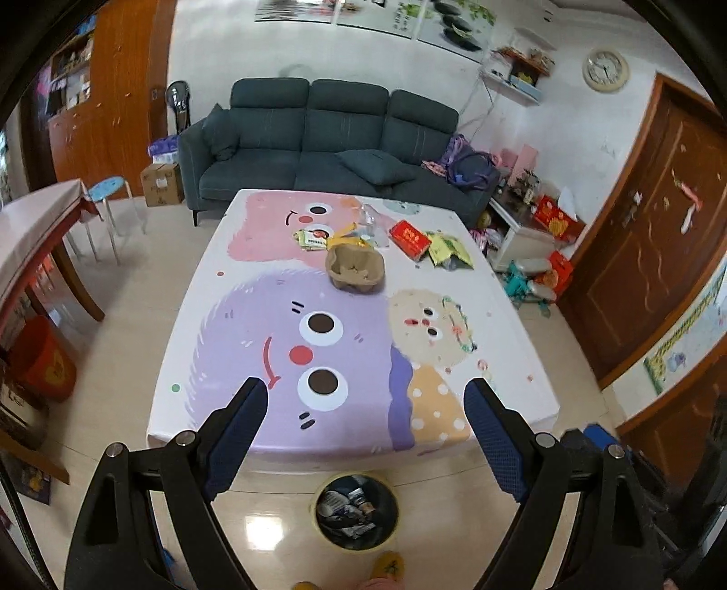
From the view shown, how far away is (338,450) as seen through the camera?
0.312 meters

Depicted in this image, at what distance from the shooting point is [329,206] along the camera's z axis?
69.3 centimetres

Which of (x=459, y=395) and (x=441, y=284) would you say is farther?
(x=441, y=284)

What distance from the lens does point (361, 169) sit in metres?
1.458

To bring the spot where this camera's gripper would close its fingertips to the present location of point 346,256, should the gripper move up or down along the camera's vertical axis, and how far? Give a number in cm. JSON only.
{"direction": "up", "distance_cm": 13.0}

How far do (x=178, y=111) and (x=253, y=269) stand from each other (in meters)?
2.302

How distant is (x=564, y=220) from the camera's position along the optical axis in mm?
1494

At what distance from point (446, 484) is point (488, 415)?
1018mm

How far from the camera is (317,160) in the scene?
1627mm

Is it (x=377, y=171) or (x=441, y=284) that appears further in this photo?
(x=377, y=171)

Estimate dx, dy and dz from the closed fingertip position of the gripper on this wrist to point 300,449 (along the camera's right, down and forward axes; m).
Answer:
(-0.076, 0.137, 0.171)

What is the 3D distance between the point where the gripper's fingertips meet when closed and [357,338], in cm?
29.9

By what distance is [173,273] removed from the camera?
1276 mm

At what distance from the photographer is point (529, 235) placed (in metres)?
1.596

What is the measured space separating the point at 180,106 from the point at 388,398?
2.620 meters

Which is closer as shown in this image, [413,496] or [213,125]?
[413,496]

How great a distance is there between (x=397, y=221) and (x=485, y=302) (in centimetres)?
31.5

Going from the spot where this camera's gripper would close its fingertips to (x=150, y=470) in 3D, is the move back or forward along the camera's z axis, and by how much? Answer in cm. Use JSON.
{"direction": "back", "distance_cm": 7.4}

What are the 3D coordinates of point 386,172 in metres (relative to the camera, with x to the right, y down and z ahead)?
(0.134, -0.756, 1.437)

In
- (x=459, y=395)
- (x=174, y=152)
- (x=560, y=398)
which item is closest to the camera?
(x=459, y=395)

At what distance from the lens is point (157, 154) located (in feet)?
4.841

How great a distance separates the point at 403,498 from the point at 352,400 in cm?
71.9

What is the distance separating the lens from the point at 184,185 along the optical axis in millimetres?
1332

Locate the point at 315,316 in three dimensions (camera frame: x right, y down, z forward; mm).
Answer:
(-75, 14, 442)

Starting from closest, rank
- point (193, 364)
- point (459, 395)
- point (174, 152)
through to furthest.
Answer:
point (193, 364), point (459, 395), point (174, 152)

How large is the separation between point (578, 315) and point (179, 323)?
96.09 inches

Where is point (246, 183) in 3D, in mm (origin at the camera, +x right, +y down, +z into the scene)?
(-655, -701, 1367)
